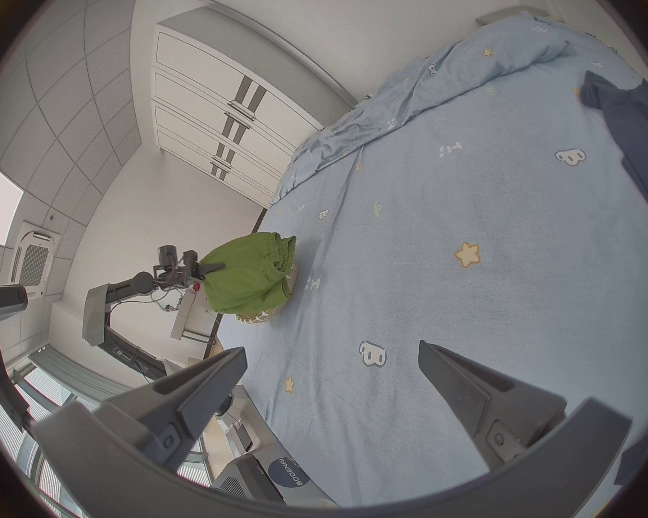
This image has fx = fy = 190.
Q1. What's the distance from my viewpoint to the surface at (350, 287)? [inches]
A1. 14.2in

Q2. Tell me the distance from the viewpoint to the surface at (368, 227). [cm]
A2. 39.8cm

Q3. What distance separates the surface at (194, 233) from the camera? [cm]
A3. 276.9cm

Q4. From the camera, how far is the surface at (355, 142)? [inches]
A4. 24.4in

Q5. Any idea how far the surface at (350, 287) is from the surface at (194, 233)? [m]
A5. 3.331m

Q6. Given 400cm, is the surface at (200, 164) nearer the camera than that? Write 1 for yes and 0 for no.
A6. 1

